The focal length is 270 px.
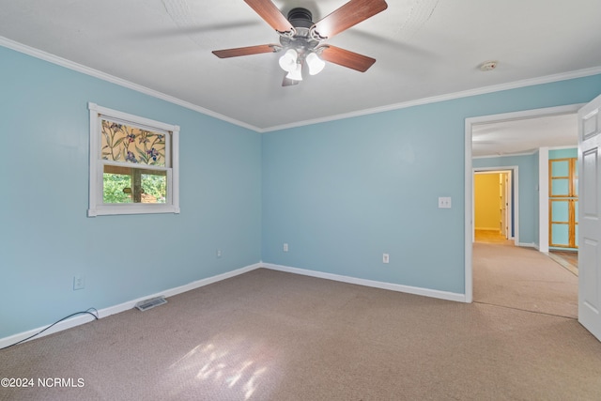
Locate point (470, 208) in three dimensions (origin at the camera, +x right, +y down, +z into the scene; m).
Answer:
(1.95, 0.10, 3.05)

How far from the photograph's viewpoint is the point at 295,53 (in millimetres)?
1718

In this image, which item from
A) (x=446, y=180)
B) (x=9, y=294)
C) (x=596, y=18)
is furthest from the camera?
(x=446, y=180)

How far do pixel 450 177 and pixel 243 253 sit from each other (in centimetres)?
313

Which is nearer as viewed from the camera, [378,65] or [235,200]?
[378,65]

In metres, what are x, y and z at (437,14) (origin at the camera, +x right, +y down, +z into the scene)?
(0.90, -1.22, 1.75)

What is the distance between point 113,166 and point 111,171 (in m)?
0.05

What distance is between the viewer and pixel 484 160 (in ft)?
24.0

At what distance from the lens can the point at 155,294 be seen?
3.09m

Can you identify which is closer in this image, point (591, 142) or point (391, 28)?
point (391, 28)

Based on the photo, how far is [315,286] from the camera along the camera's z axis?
360 cm

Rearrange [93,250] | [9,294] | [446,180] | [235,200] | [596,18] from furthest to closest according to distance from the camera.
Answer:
[235,200] > [446,180] > [93,250] > [9,294] > [596,18]

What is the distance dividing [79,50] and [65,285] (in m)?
2.05

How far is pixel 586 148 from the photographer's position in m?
2.42

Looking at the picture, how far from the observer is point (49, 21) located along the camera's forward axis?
6.07 ft

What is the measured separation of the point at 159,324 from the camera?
2490 mm

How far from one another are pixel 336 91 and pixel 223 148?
187cm

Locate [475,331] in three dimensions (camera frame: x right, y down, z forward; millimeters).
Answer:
(1559, 1162, 2369)

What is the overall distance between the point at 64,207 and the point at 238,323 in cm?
190

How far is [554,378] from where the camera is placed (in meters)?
1.75

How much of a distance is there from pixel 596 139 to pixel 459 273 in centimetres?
173

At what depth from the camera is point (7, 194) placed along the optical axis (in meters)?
2.11
